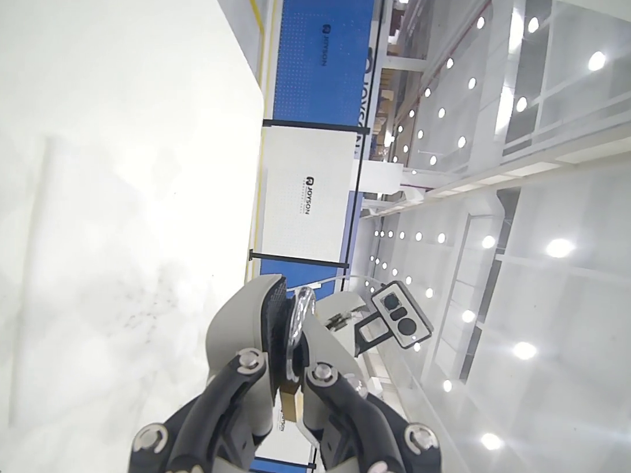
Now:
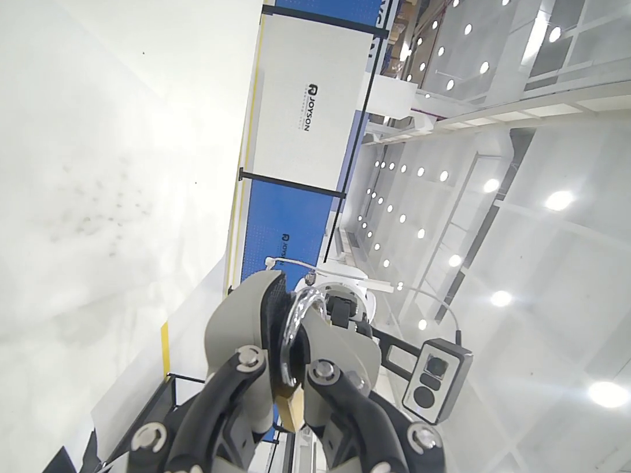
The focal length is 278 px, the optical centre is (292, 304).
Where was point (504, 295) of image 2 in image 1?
[526, 346]
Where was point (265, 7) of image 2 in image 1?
[265, 121]
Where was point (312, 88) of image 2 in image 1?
[309, 179]
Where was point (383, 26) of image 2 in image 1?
[364, 123]
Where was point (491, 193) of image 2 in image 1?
[490, 249]
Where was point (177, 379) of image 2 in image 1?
hidden
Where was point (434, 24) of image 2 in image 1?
[411, 113]
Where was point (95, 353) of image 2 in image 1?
[127, 429]
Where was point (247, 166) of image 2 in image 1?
[256, 247]
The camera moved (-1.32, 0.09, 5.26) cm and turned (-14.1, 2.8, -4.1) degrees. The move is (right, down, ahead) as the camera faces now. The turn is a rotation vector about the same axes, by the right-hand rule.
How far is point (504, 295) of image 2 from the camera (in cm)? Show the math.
In image 1: (526, 346)
Lens distortion: too large to triangulate
Depth by eye ~ 741.2 cm
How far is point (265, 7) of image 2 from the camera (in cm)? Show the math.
In image 1: (265, 121)
Lens distortion: too large to triangulate
Depth by eye ~ 230.3 cm
